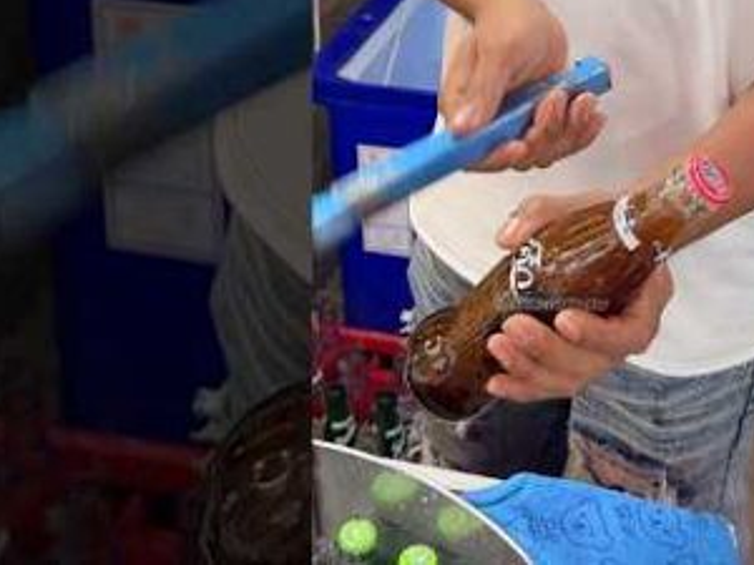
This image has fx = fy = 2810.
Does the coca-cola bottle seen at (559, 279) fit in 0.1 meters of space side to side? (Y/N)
Y
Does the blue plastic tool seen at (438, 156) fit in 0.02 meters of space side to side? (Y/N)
N
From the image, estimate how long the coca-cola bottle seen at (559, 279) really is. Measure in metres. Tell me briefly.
Maybe 0.28 meters.
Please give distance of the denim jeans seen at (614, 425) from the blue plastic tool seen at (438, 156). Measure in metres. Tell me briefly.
Approximately 0.24 meters.
